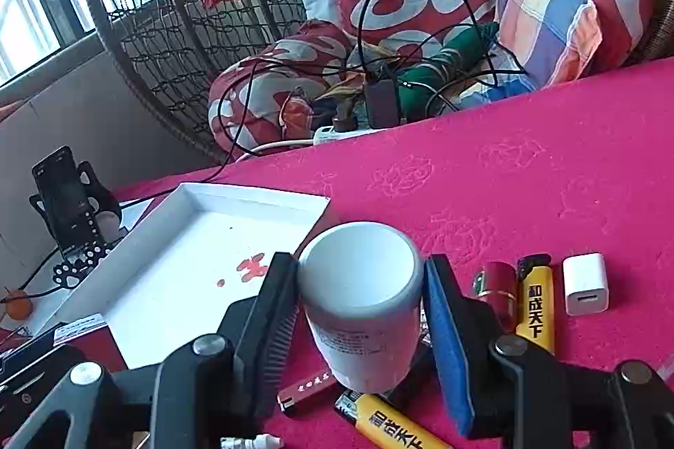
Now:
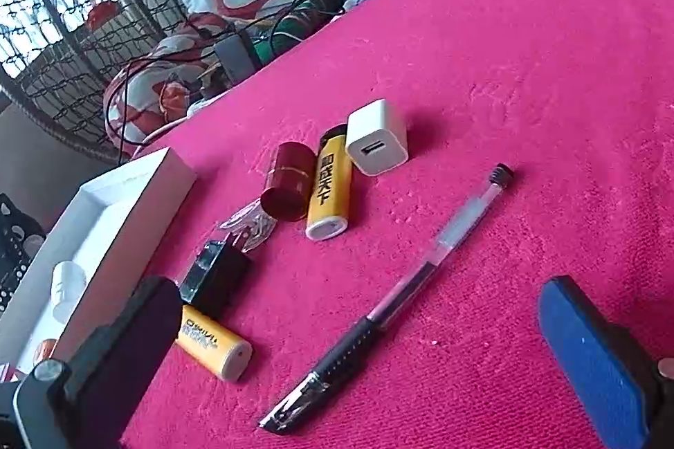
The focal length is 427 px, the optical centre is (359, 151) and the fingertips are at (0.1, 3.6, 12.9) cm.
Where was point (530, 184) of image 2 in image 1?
out of view
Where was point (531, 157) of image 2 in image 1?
out of view
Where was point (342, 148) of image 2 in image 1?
[551, 284]
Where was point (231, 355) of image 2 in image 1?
out of view
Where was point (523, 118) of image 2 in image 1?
out of view
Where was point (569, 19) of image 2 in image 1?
out of view
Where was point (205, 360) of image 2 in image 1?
out of view
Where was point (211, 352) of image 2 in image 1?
out of view
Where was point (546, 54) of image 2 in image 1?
out of view
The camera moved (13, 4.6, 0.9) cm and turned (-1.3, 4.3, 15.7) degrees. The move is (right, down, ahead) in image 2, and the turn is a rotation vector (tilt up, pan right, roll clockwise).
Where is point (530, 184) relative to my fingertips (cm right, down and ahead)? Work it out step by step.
Same point in image 1: out of view, so can't triangulate
Depth by eye ≈ 16.6 cm
Right of the camera ≈ 7.0 cm
Down from the camera ≈ 1.3 cm
Offset = (right, down, depth) - fingertips = (7.0, 1.3, 16.6) - (0.1, 3.6, 12.9) = (6.9, -2.3, 3.7) cm
Between the fingers? no
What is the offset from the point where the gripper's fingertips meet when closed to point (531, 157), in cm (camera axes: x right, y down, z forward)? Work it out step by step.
Same point in image 1: out of view, so can't triangulate
Depth by eye ≈ 17.4 cm
Right of the camera ≈ 7.4 cm
Down from the camera ≈ 0.2 cm
Offset = (right, down, depth) - fingertips = (7.4, 0.2, 17.4) - (0.1, 3.6, 12.9) = (7.3, -3.4, 4.5) cm
Between the fingers? no
